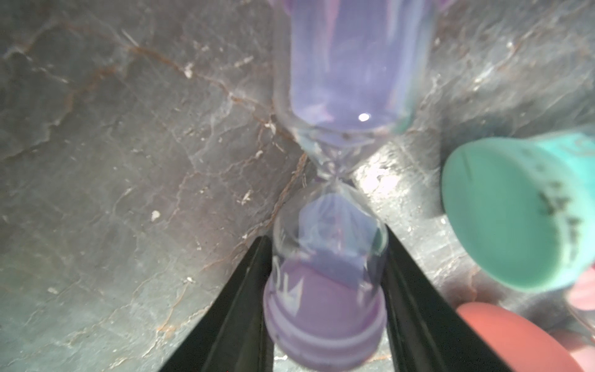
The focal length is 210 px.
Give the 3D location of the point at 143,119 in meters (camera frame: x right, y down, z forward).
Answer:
(-0.058, -0.021, 0.078)

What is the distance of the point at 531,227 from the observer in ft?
0.204

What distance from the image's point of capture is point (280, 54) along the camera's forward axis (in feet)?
0.242

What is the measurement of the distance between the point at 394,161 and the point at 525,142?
0.040m

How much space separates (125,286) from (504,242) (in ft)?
0.480

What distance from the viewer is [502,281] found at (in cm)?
7.3

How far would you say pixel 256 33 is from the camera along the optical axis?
7.7 centimetres

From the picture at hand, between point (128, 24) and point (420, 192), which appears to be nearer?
point (128, 24)

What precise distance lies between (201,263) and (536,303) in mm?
176

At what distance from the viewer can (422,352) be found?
2.18 inches

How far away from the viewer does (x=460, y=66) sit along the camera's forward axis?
0.084 meters

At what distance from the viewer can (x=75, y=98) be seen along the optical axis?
0.244 ft

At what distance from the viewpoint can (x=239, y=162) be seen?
0.276ft

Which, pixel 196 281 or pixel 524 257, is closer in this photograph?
pixel 524 257

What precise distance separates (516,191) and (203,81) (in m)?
0.111

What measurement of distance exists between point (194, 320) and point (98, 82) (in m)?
0.097

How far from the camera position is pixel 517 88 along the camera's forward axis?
0.088 m

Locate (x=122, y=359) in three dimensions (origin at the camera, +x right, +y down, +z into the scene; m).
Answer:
(-0.079, 0.076, 0.093)

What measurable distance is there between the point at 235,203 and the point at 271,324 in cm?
4.4

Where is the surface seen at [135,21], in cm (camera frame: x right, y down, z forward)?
(-5.7, -5.2, 7.3)
